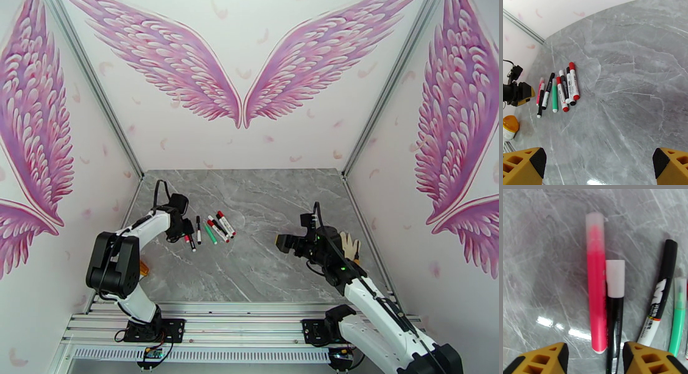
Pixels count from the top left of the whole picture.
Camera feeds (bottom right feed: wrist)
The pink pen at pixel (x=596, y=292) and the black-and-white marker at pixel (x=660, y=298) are 6.2 cm apart.
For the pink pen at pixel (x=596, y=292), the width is 1.5 cm.
